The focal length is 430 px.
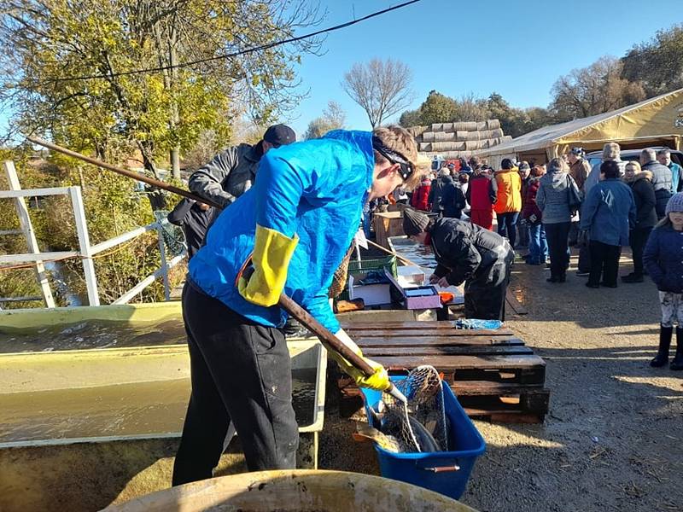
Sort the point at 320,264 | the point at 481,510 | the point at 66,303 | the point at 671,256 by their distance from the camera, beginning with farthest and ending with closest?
the point at 66,303 → the point at 671,256 → the point at 481,510 → the point at 320,264

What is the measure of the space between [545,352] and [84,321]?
473cm

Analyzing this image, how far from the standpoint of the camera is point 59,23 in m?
7.07

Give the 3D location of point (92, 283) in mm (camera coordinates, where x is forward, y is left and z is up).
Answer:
(4570, 2622, -292)

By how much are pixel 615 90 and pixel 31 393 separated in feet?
136

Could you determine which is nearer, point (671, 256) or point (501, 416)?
point (501, 416)

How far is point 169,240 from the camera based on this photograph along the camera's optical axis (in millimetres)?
7645

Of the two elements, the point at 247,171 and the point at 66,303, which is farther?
the point at 66,303

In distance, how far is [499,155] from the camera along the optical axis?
21.6 m

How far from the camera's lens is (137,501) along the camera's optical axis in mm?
1329

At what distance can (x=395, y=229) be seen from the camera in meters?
10.5

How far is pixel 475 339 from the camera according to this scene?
369cm

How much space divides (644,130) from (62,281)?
1826cm

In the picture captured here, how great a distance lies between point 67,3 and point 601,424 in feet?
30.6

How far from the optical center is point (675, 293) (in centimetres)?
389

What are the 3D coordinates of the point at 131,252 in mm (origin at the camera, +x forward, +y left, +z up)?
(6664, 3220, 59)

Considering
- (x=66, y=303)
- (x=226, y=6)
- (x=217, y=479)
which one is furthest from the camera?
(x=226, y=6)

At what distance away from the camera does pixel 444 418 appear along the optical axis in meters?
2.51

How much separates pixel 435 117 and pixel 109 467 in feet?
147

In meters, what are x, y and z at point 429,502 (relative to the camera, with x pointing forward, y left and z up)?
(1.36, -0.27, -0.77)

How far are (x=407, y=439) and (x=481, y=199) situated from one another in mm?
7467

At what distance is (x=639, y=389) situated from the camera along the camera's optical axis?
371 centimetres

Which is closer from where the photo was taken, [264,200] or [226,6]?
[264,200]
